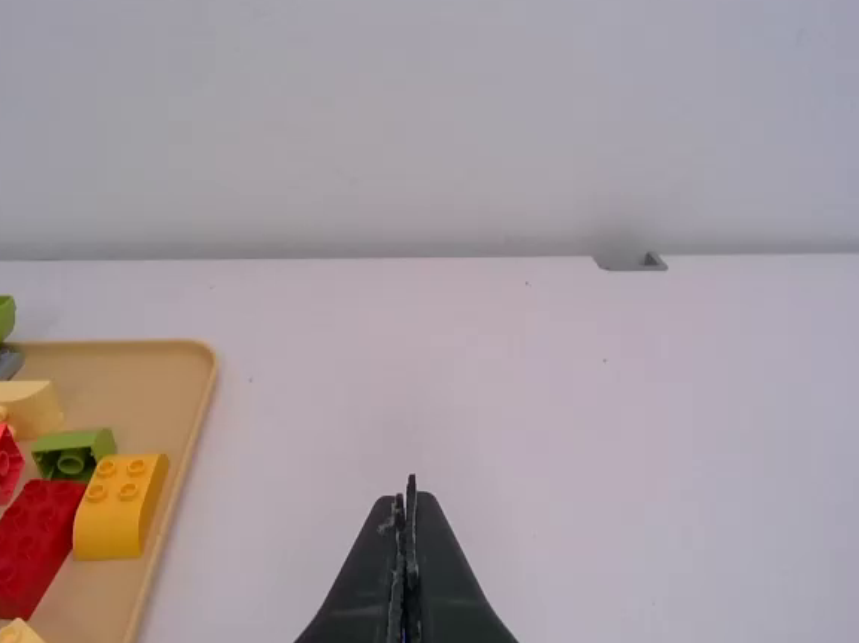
Quick one: is the yellow curved brick at (119, 508) under 1.5 cm wide? no
Hey, which is nearer the camera, the yellow curved brick at (119, 508) or the pale yellow sloped brick at (15, 402)? the yellow curved brick
Can you tell how far the red brick at (21, 548) is from the camera? Roughly is fine. about 27 cm
how big is the yellow curved brick at (119, 508) lengthwise
Roughly is fine. about 5 cm
How far do you reckon the red brick at (21, 548) is from the pale yellow sloped brick at (15, 402)? Roughly is fine. about 11 cm
